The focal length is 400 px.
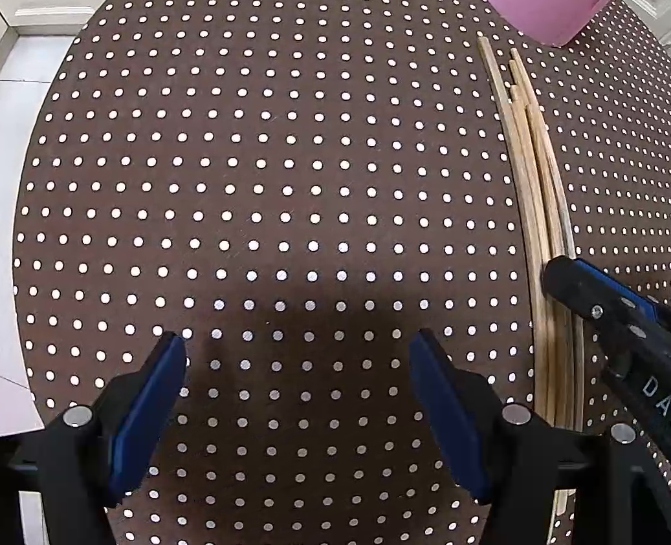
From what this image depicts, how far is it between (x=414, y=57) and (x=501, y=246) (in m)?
0.11

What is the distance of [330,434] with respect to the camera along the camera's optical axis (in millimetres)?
152

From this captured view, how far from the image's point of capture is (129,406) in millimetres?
79

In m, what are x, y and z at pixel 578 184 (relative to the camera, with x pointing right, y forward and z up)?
(0.141, 0.195, 0.046)

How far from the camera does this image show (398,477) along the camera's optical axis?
6.09 inches

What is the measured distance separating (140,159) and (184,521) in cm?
15.7

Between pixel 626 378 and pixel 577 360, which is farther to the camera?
pixel 577 360

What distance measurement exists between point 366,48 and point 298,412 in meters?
0.17

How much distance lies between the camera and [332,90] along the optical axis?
0.17m

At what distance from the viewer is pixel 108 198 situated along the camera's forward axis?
147mm

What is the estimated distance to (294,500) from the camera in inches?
5.73

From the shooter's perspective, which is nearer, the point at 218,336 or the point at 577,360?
the point at 218,336

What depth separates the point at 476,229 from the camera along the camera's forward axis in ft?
0.58

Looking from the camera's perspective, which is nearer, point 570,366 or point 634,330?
point 634,330

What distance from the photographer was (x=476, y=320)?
0.559ft

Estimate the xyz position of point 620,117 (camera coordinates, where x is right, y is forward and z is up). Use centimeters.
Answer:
(20.9, 21.6, 10.3)

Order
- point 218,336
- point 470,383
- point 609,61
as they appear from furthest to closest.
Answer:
1. point 609,61
2. point 218,336
3. point 470,383

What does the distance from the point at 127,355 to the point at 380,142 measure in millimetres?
143

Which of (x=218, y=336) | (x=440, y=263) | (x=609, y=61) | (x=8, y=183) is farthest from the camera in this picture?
(x=8, y=183)

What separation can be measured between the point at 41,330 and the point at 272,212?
0.371 feet

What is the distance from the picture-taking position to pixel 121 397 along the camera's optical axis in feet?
0.27

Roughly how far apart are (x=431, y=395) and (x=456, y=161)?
0.393 feet

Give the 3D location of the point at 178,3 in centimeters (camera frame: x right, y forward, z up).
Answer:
(-8.1, 16.4, 14.2)
